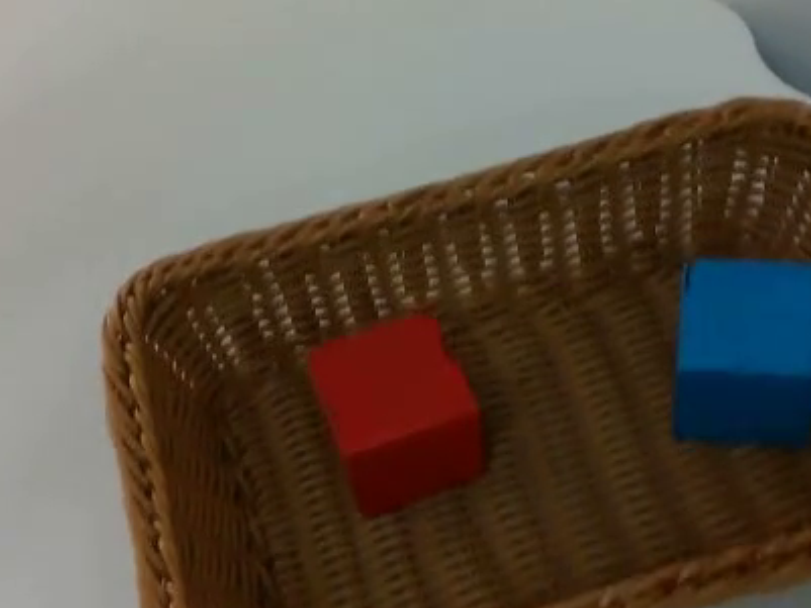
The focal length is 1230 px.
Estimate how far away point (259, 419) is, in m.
0.488
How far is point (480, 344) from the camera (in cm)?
50.0
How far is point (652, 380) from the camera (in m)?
0.485
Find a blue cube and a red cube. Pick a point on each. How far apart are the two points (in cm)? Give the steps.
Blue cube: at (749, 340), depth ≈ 42.9 cm
Red cube: at (399, 404), depth ≈ 42.6 cm
Offset in the image plane ≈ 12.4 cm
Depth offset = 42.9 - 42.6 = 0.3 cm
Distance = √(offset in the image plane² + depth offset²) = √(12.4² + 0.3²) = 12.4 cm
